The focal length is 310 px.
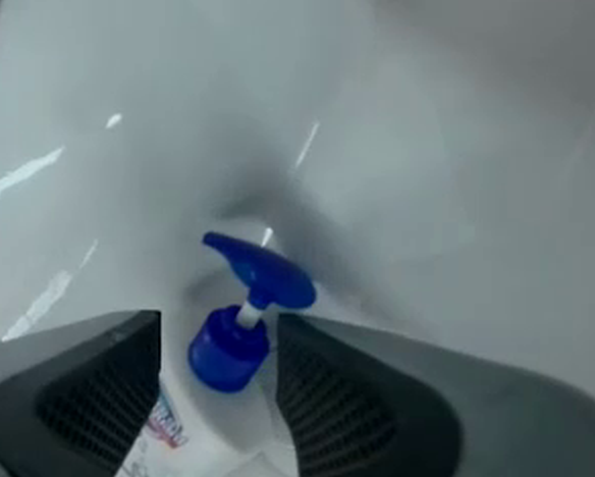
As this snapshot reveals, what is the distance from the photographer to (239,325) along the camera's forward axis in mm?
115

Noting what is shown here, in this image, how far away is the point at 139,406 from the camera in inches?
3.78

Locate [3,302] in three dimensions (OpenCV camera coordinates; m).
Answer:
(-0.151, 0.045, 0.120)

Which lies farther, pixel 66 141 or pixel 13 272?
pixel 13 272

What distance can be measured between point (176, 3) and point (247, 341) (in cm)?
11.4

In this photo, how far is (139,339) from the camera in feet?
0.300

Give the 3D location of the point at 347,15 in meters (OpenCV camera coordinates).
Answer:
(0.016, -0.055, 0.066)

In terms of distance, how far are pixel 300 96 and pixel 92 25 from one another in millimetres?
65

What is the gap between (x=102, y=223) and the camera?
0.099 meters

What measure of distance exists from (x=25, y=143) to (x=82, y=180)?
2.7cm

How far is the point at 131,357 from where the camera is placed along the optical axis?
0.087m

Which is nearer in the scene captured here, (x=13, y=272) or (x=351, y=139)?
(x=351, y=139)

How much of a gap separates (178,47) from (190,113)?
0.020m

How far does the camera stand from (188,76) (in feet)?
0.240

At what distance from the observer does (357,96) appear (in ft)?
0.260

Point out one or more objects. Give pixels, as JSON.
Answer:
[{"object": "bottle", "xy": [198, 439]}]

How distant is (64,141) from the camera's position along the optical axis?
0.078 metres
